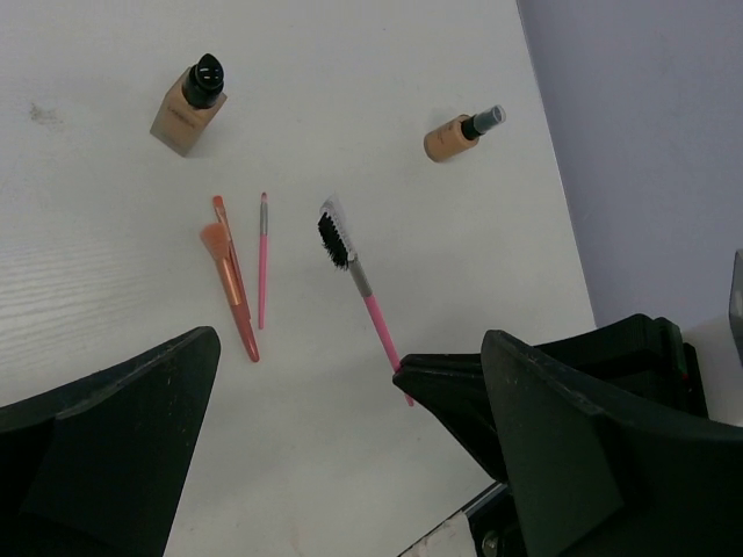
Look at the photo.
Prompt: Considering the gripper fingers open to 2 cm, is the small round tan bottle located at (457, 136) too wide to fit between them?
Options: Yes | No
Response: Yes

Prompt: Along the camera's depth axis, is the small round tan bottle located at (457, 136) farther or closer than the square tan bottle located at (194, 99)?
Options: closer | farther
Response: farther

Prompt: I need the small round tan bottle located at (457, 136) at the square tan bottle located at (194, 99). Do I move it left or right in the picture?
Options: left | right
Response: left

